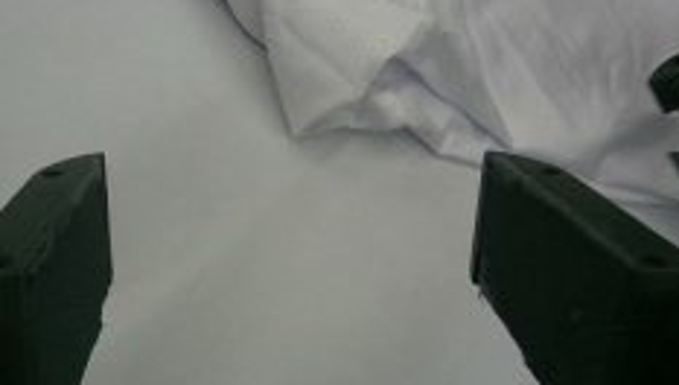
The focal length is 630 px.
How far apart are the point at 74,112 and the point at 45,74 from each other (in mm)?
15

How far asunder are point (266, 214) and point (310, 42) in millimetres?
57

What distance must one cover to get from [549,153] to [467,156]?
0.120 feet

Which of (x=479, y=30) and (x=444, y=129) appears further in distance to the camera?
(x=479, y=30)

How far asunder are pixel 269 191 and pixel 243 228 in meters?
0.01

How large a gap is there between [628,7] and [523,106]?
94 millimetres

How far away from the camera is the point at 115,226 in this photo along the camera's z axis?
0.556 ft

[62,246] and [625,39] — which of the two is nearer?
[62,246]

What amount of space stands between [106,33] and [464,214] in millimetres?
133

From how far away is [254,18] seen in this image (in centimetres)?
20.5

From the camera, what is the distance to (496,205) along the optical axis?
0.331 feet

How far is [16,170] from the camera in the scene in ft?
0.53

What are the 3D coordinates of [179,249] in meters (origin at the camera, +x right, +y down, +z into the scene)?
(-0.045, 0.016, 0.176)

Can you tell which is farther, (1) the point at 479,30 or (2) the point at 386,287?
(1) the point at 479,30

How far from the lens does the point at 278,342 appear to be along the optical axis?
7.08 inches

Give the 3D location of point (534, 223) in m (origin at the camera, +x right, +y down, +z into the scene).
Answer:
(0.026, 0.004, 0.091)

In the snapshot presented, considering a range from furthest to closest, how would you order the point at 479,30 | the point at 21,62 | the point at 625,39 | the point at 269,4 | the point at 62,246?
the point at 625,39
the point at 479,30
the point at 269,4
the point at 21,62
the point at 62,246

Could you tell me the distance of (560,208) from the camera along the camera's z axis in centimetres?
8.6

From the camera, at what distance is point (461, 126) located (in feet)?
0.78

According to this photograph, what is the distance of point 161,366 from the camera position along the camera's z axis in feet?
0.54

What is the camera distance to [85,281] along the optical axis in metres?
0.09

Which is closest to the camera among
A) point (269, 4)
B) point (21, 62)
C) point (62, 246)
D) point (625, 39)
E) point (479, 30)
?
point (62, 246)

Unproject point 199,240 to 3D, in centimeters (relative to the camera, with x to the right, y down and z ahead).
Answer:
(-4.0, 1.4, 17.9)
